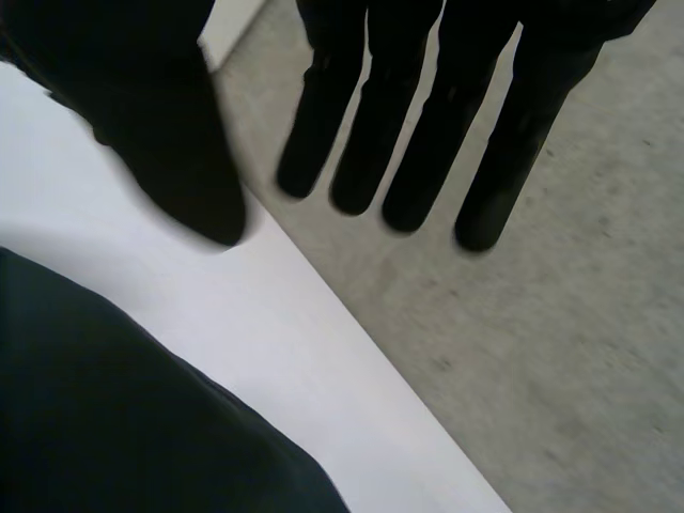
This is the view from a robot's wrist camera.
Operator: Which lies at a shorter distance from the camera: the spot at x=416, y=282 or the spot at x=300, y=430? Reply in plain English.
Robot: Comparing how far the spot at x=416, y=282 and the spot at x=300, y=430 are from the camera, the nearer is the spot at x=300, y=430.
